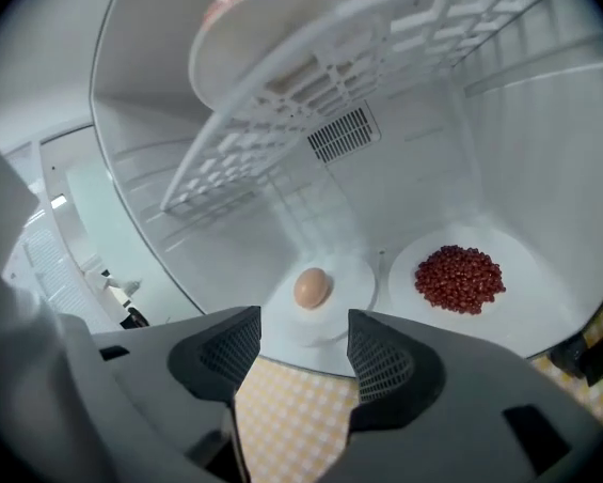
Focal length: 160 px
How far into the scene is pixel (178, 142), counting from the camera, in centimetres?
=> 17.8 cm
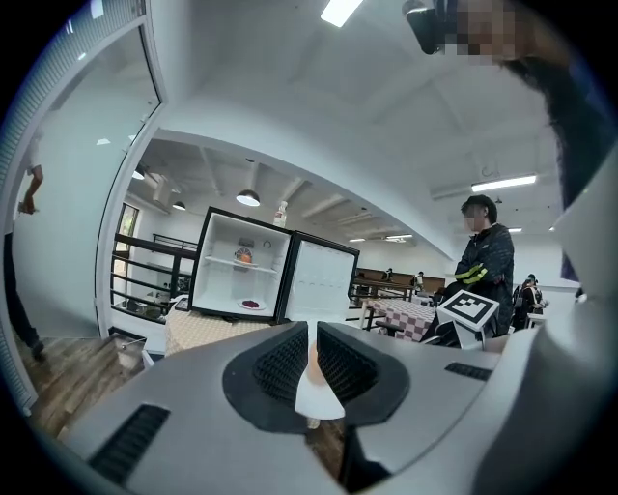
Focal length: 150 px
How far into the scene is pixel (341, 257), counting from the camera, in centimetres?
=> 80.2 cm
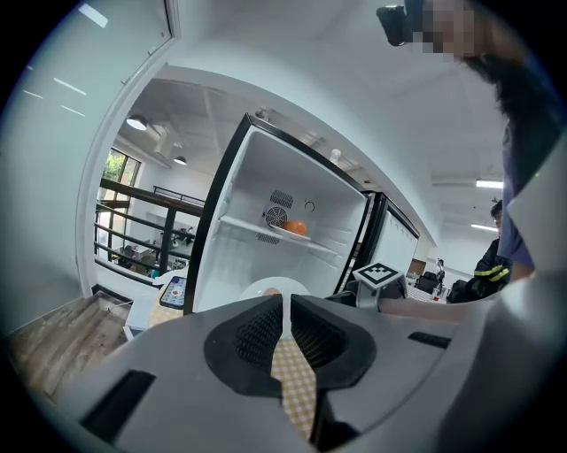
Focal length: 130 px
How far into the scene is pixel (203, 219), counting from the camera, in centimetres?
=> 22.1 cm
